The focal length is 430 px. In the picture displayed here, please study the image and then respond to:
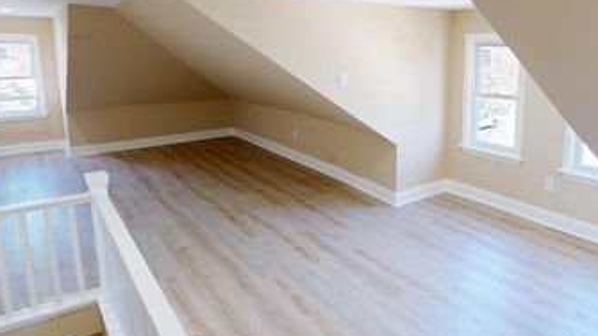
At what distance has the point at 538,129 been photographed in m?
3.73

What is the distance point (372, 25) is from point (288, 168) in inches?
97.1

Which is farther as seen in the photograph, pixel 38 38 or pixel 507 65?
pixel 38 38

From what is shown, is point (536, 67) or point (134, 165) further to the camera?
point (134, 165)

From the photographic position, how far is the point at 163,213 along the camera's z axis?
180 inches

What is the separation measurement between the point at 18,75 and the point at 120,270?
226 inches

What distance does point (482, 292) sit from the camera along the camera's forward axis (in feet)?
9.63

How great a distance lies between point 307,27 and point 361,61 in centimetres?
65

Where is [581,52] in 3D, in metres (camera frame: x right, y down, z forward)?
(0.97, -0.39, 1.30)

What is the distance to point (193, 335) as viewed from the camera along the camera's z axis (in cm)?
280

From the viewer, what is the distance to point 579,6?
3.63 ft

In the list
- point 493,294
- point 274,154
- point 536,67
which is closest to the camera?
point 536,67

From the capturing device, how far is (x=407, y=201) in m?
4.57

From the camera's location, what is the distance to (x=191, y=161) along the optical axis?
6.38 meters

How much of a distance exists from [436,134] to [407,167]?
1.78 feet

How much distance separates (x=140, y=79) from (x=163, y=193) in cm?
214

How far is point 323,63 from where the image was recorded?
382cm

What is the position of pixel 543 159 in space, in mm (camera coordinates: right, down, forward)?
(2311, -68, 3728)

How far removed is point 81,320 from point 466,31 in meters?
4.14

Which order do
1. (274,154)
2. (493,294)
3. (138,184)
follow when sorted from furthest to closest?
(274,154)
(138,184)
(493,294)

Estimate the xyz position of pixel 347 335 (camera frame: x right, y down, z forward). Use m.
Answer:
(0.32, 0.96, 2.67)

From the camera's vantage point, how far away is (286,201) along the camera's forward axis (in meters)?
4.77

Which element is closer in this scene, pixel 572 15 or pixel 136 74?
pixel 572 15
